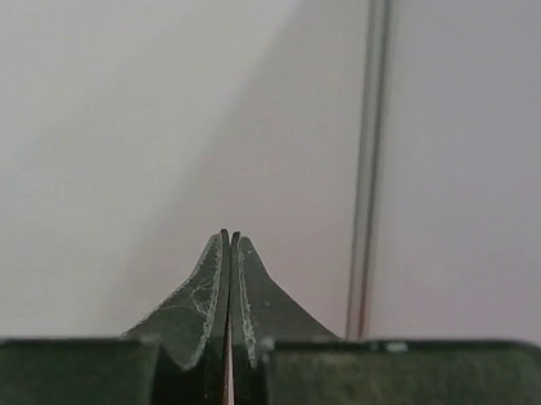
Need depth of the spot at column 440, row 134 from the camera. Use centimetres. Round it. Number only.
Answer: 62
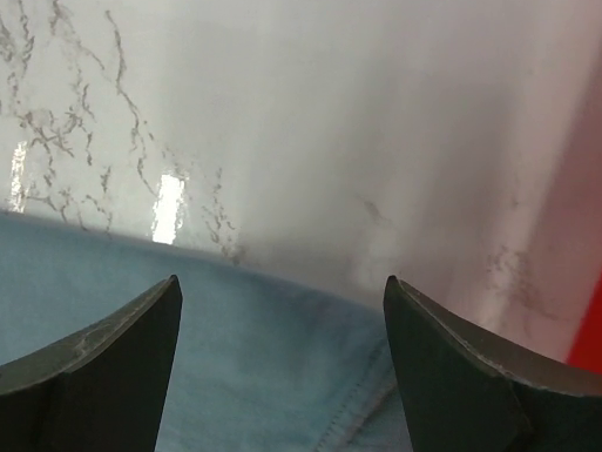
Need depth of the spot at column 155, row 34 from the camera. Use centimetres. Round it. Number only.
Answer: 17
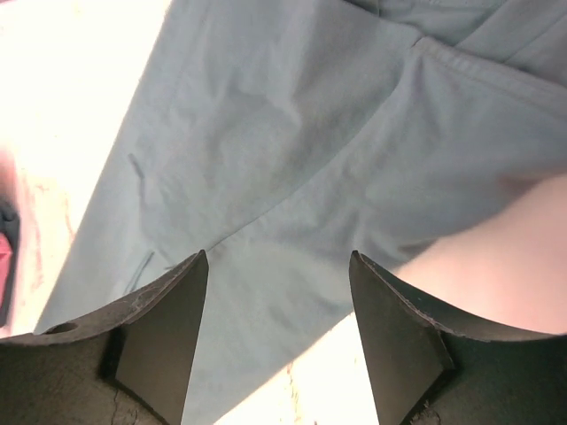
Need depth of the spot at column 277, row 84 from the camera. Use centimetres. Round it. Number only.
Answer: 23
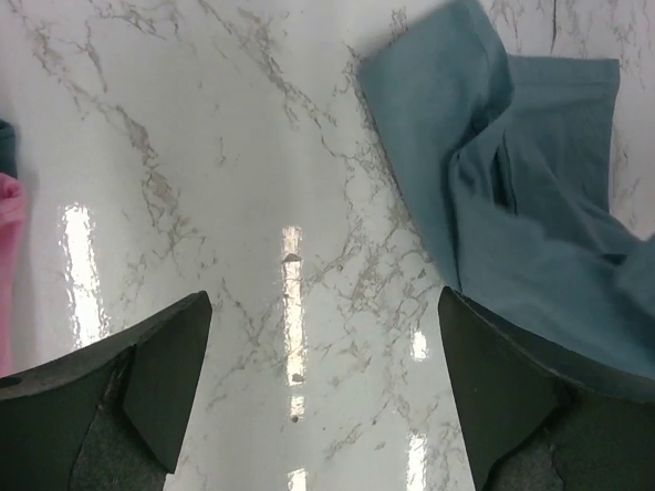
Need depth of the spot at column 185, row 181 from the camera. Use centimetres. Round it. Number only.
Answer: 27
